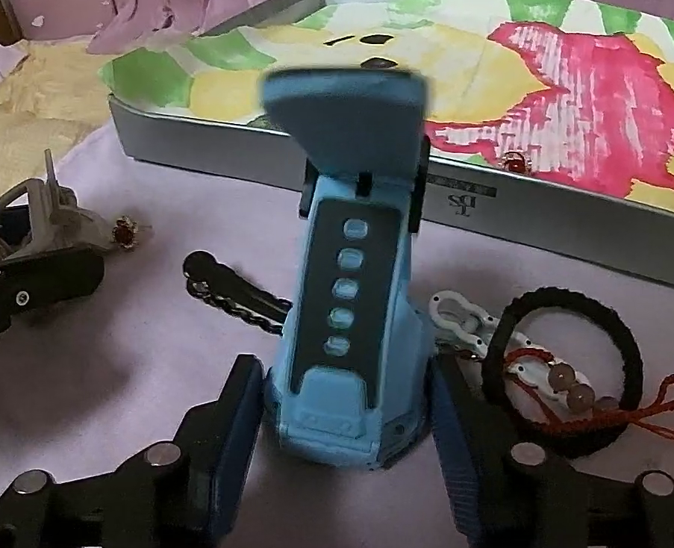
Let me know the depth of the spot at pixel (560,377). I need it in inches.
Answer:
4.5 inches.
What's the camera depth reading for the spot at pixel (618,436), in inches?
Answer:
4.2 inches.
Tell me the distance between the camera and the spot at pixel (187,17). I need it in inches.
Answer:
48.5 inches.
